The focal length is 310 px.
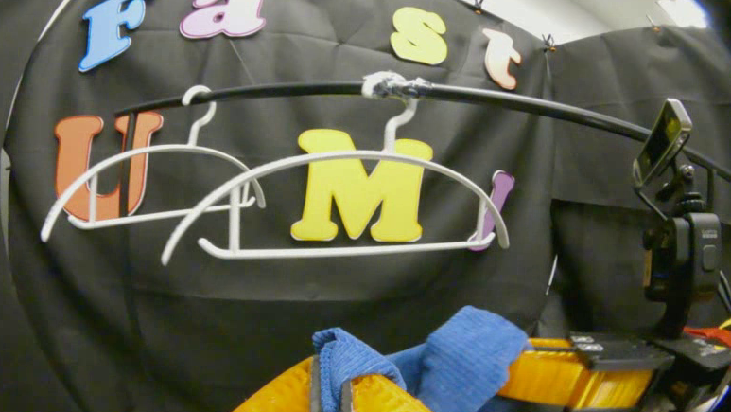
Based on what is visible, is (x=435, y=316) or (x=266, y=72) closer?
(x=266, y=72)

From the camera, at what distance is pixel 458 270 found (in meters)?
0.794

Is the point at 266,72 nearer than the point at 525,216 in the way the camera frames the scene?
Yes

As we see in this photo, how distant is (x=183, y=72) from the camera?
54.3 cm

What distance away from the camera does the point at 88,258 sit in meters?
0.478

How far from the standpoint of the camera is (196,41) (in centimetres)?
53.8

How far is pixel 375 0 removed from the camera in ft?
2.219

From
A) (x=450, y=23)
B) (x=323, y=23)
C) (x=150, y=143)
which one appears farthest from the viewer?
(x=450, y=23)

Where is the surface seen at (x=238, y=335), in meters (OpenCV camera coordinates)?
(-0.288, 0.339, 0.594)

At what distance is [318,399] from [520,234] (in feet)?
2.958

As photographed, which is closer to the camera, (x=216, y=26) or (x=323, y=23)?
(x=216, y=26)

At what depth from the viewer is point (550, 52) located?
868 mm

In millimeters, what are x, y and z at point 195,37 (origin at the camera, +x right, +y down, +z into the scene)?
(-388, -473, 535)

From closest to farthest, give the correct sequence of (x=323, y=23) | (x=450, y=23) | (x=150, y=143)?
(x=150, y=143) → (x=323, y=23) → (x=450, y=23)

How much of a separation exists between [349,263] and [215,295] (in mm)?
316

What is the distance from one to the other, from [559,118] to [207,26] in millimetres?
754

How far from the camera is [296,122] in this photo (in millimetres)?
643

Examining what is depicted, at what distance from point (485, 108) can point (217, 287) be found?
2.962 feet

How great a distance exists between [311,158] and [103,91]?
689 millimetres

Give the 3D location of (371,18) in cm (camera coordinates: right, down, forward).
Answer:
(3.2, -58.3, 68.1)

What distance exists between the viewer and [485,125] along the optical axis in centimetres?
82.5

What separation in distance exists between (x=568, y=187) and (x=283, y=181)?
885 millimetres

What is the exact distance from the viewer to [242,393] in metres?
0.611
